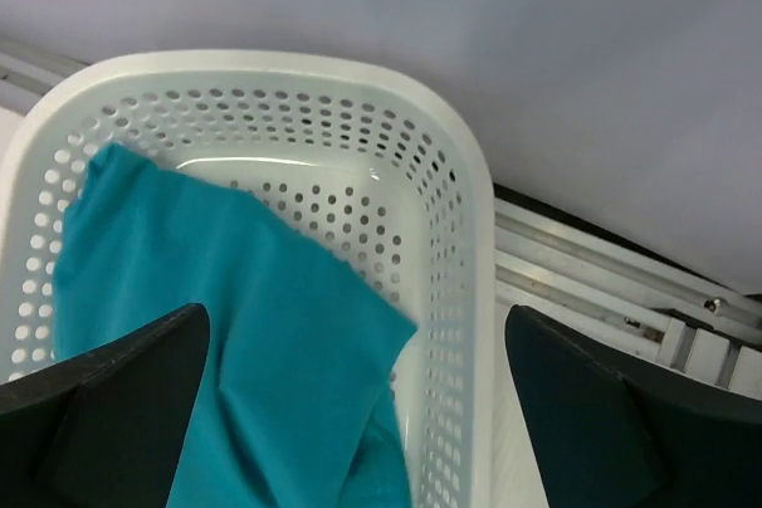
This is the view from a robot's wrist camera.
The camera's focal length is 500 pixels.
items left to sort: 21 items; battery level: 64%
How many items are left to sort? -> 21 items
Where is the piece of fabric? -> The teal fabric is inside the white perforated basket.
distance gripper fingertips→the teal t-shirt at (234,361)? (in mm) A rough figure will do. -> approximately 145 millimeters
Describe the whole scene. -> A white plastic basket with rows of holes holds a piece of teal fabric. Two dark gripper fingers reach in from the lower left and lower right. Metal rails and a plain grey surface are visible behind the basket.
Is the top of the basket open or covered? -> The top of the basket is open.
